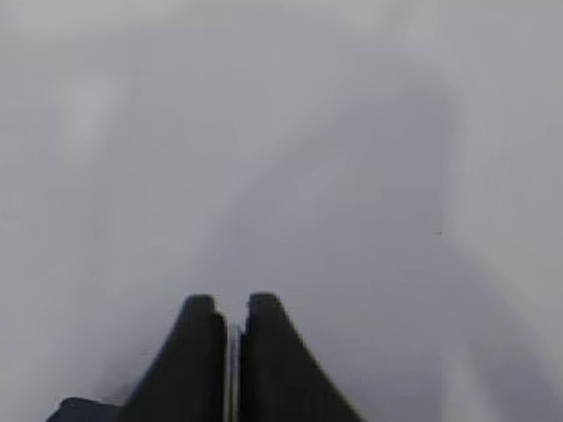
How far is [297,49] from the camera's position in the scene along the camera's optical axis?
26.0 centimetres

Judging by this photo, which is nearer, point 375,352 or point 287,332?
point 287,332

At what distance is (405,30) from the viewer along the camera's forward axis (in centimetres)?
24.9

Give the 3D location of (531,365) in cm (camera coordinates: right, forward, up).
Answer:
(7.0, 23.4, -4.3)

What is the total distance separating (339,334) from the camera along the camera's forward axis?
0.828 feet

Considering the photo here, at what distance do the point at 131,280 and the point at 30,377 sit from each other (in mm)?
54

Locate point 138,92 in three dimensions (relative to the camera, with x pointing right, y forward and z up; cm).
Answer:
(-5.0, 27.9, 4.2)

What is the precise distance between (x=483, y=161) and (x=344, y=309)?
0.202 feet

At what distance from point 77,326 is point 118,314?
0.017m

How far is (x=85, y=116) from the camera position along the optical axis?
11.26 inches

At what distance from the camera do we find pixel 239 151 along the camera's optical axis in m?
0.265

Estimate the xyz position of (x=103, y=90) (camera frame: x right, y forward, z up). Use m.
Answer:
(-0.064, 0.283, 0.043)

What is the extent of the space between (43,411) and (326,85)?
152mm

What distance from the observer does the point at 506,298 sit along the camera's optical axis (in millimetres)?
236

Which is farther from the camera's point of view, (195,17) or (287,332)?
(195,17)

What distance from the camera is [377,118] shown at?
251 millimetres

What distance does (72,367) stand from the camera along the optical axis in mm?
282

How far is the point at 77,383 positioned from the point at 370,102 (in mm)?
140

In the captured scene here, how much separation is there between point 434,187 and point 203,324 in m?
0.152

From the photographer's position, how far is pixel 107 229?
0.281 metres

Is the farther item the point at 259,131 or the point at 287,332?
the point at 259,131
